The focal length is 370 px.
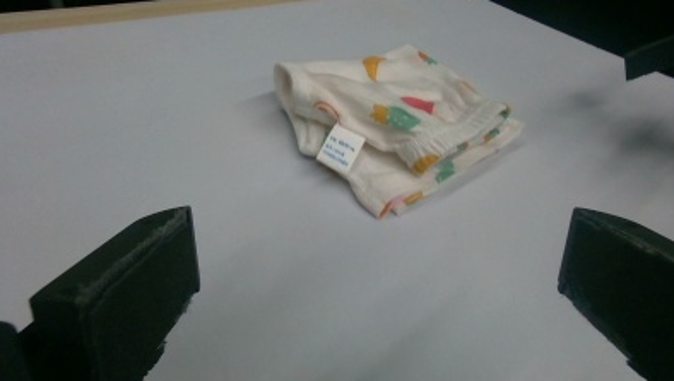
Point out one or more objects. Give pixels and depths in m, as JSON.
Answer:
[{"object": "small white label", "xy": [339, 149], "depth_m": 0.222}]

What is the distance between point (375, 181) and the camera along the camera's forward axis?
22.3 cm

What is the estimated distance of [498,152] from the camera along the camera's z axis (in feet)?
0.89

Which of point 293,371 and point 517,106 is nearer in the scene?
point 293,371

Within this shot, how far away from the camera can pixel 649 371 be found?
0.206 ft

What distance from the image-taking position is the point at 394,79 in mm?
308

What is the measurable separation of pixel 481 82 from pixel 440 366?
282 millimetres

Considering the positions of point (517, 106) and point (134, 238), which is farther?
point (517, 106)

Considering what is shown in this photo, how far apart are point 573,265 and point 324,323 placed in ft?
0.35

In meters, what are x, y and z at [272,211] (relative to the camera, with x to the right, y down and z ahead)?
(-0.034, 0.011, 0.200)

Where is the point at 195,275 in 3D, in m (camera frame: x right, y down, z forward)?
(-0.031, 0.019, 0.083)

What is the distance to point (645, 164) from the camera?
0.962 ft

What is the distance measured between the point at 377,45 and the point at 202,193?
25.9 centimetres

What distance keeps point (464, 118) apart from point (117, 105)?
9.12 inches

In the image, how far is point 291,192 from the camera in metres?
0.21

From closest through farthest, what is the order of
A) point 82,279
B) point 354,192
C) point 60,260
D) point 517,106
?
point 82,279
point 60,260
point 354,192
point 517,106

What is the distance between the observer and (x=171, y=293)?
0.07 m

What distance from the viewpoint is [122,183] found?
20.1cm
